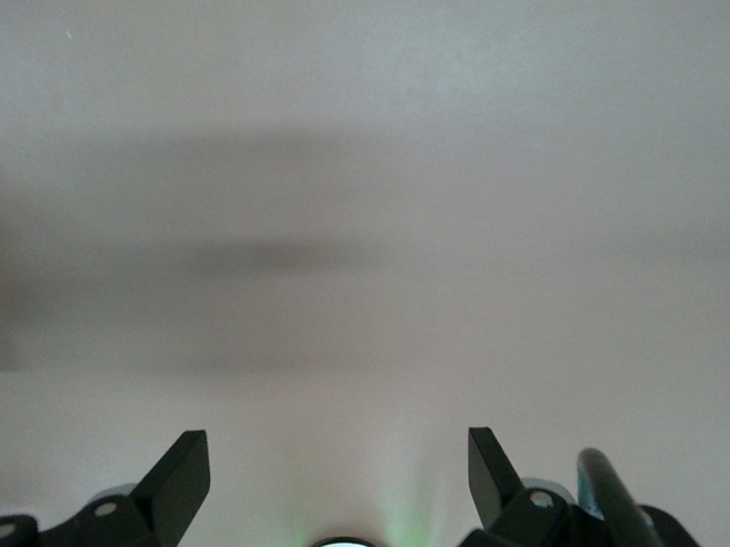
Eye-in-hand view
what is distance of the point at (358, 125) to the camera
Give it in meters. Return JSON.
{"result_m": 0.44}

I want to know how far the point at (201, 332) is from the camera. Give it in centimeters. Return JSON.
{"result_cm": 52}

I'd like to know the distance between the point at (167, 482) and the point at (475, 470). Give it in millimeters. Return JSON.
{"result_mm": 94}

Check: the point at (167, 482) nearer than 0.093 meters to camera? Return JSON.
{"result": false}

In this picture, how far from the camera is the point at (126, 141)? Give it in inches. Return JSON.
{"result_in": 17}

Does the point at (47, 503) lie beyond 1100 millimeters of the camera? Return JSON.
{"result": false}

